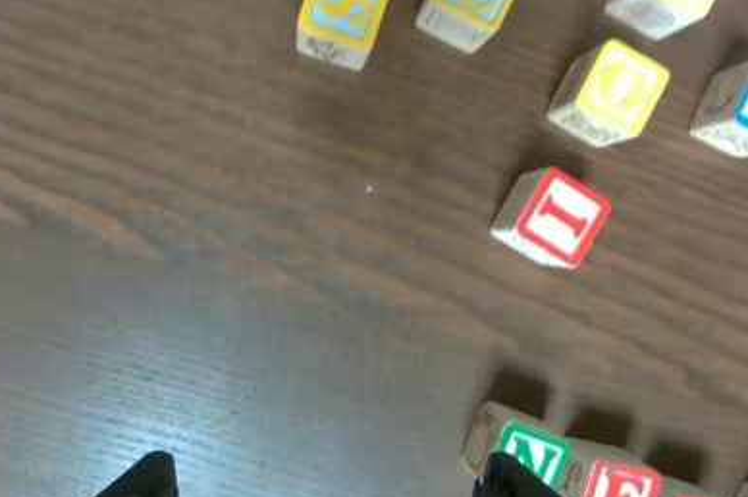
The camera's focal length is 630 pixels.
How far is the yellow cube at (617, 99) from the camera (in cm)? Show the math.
Actual span ~ 3.7 cm
Endpoints: (568, 71), (648, 117)
Span in the image = sqrt((648 - 568)**2 + (117 - 71)**2) = 92 px
Depth = focal length * actual span / span in the image = 630 * 3.7 / 92 = 25.3 cm
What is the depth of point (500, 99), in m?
0.272
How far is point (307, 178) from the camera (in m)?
0.269
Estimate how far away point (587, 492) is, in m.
0.253
